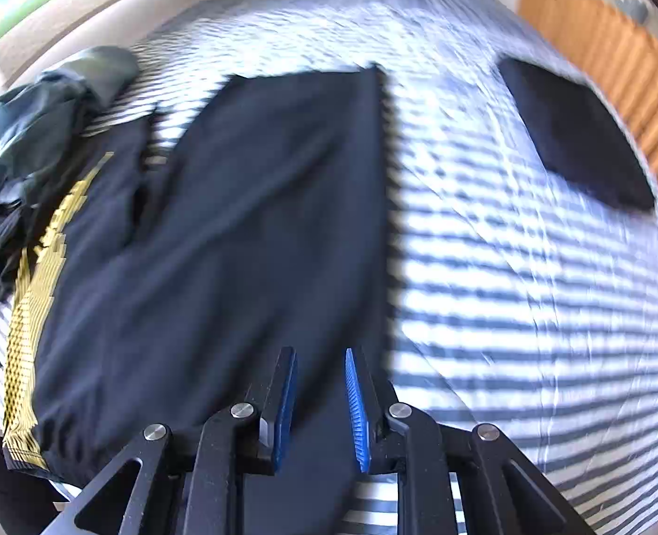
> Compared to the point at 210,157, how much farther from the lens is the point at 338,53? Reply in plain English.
Looks like 0.077 m.
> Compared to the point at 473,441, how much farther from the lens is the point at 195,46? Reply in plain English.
Looks like 0.374 m.
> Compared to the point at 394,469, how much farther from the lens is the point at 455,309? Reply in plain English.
Looks like 0.129 m.
